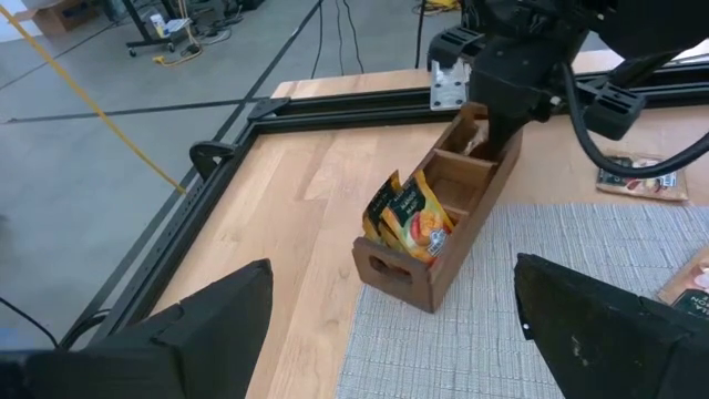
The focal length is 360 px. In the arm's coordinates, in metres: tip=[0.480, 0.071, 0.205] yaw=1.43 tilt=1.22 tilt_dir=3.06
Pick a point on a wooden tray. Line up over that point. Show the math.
Wooden tray: at (466, 178)
Going straight down, the gripper lands: below the picture
Error right in the picture ≈ 0.081 m
Error up in the picture ≈ 0.247 m
Picture right, in the arm's axes = (cos(yaw), sin(yaw)) = (cos(1.43), sin(1.43)) = (0.140, 0.990)
Picture up, in the arm's axes = (-sin(yaw), cos(yaw)) = (-0.990, 0.140)
Move = error right × picture right + error up × picture up = 0.081 × (0.140, 0.990) + 0.247 × (-0.990, 0.140) = (-0.233, 0.115) m
Goal = tip + move = (0.480, 0.071) + (-0.233, 0.115) = (0.247, 0.186) m
Length of the move = √((-0.233)² + 0.115²) = 0.260 m
Lined up before the move (within 0.02 m)? 0.260 ≥ 0.02, so no
